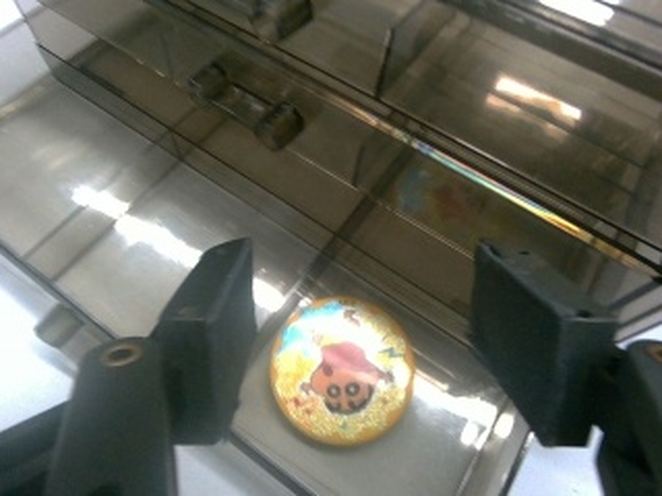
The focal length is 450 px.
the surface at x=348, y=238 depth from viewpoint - 0.169 m.
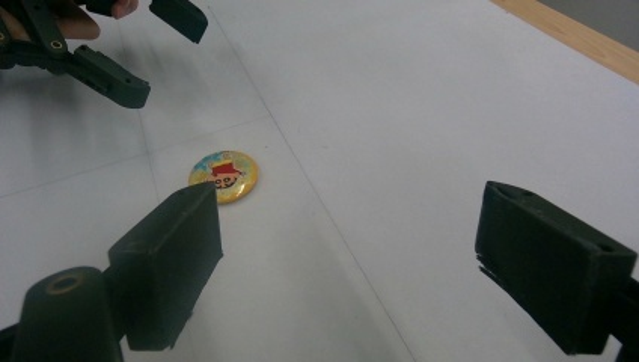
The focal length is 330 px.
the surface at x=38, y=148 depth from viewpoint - 0.228 m.
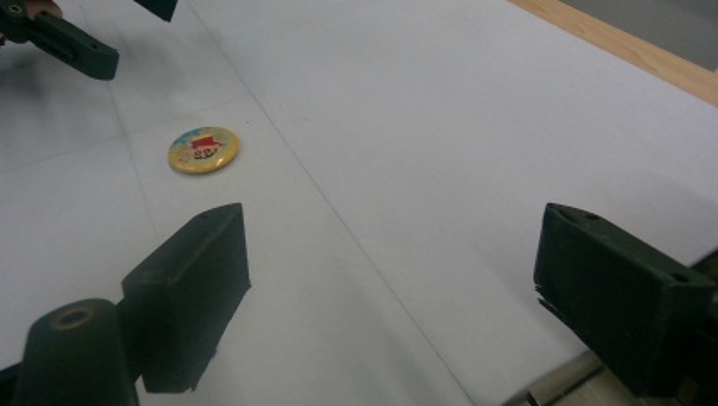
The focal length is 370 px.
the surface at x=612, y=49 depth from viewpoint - 0.369 m.
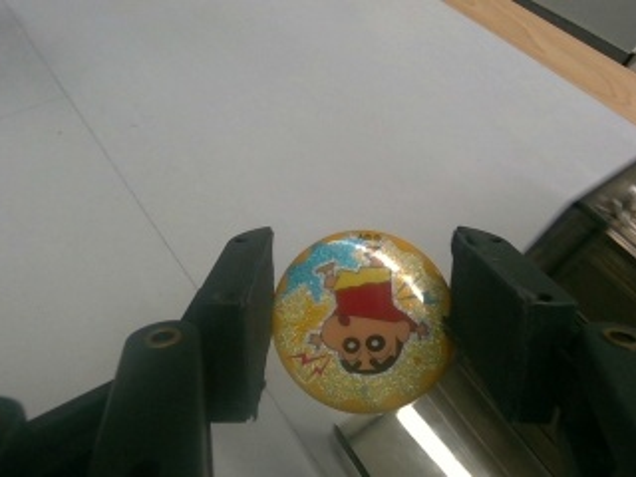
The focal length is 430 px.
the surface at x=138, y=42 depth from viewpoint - 0.303 m.
